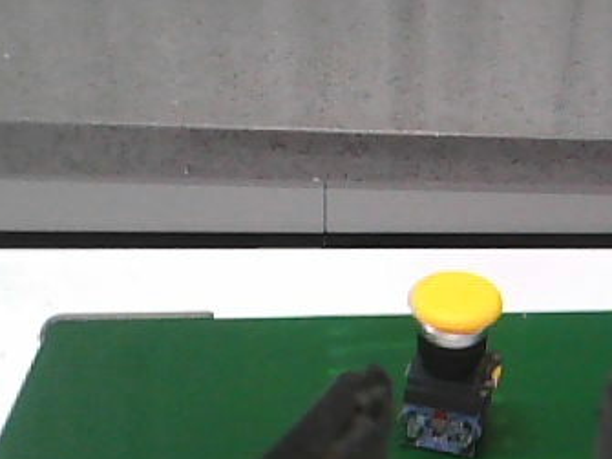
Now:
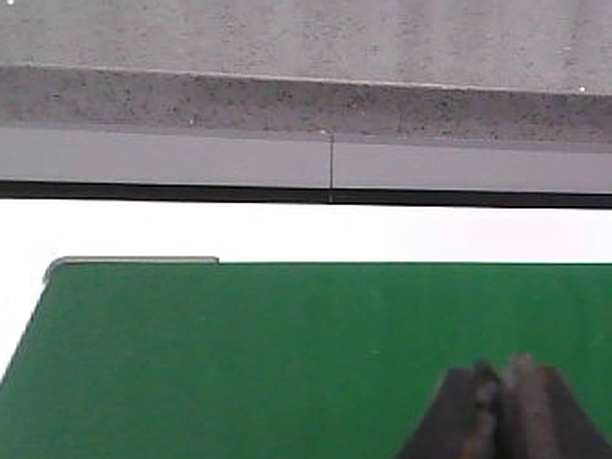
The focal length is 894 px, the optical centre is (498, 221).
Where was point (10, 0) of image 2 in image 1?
[5, 54]
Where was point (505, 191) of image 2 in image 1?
[497, 232]
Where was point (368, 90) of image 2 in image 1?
[360, 137]
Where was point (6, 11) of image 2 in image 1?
[2, 65]
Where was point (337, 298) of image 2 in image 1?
[330, 351]
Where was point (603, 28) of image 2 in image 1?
[593, 69]
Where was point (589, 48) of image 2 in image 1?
[578, 90]
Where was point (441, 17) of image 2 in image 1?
[432, 61]
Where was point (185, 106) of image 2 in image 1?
[180, 157]
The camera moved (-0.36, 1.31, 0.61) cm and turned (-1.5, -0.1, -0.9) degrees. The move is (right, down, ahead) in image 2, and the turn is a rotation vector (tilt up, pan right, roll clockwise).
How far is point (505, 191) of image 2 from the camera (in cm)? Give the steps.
Same point in image 1: (497, 232)
Lens distortion: small
Corrected for the turn = (497, 232) rotated by (1.5, 0.1, 0.9) degrees = (499, 209)
Disparity in y = 209 - 191 = 18 px
Pixels from centre = 209 - 221 = -12 px
Depth = (focal length · move down - pixels from centre · move ahead) / disparity = (894 · 1.31 - (-12) · 0.61) / 18 = (1171.14 - (-7.32)) / 18 = 1178.46 / 18 = 65.5 cm
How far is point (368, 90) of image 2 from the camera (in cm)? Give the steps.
Same point in image 1: (360, 137)
Lens distortion: small
Corrected for the turn = (360, 137) rotated by (1.5, 0.1, 0.9) degrees = (363, 111)
Disparity in y = 111 - 90 = 21 px
Pixels from centre = 111 - 221 = -110 px
Depth = (focal length · move down - pixels from centre · move ahead) / disparity = (894 · 1.31 - (-110) · 0.61) / 21 = (1171.14 - (-67.1)) / 21 = 1238.24 / 21 = 59.0 cm
